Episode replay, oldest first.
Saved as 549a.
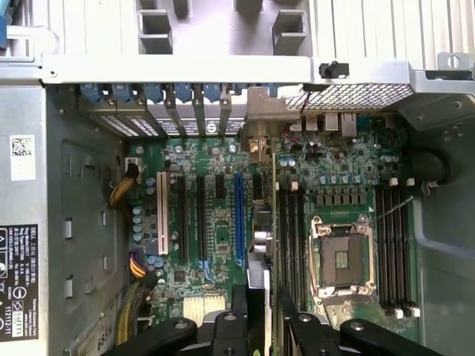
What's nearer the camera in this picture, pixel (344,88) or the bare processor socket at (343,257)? pixel (344,88)
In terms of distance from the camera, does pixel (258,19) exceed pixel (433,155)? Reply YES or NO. YES
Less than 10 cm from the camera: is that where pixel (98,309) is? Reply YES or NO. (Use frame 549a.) NO
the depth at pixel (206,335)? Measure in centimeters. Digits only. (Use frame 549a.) 9.2
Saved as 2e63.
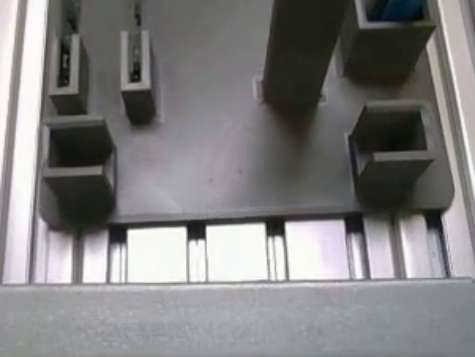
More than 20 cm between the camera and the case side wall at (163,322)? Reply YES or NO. NO
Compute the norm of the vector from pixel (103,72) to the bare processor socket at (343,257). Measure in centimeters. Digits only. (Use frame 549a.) 29.8
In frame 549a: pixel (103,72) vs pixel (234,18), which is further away pixel (234,18)
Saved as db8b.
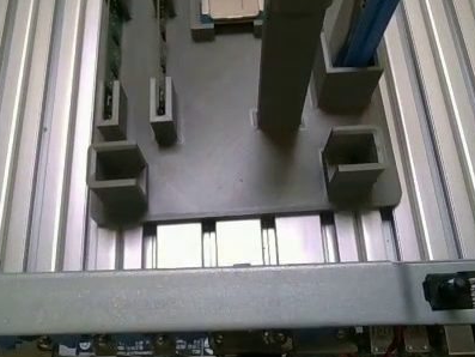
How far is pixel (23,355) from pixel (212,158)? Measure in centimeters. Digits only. 19.5
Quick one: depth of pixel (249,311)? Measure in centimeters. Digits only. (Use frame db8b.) 12.3
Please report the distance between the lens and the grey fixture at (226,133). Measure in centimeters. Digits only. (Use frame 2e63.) 32.8
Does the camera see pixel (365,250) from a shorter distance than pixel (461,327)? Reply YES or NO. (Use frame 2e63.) NO
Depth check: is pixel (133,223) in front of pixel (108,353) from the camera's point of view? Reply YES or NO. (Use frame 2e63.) NO
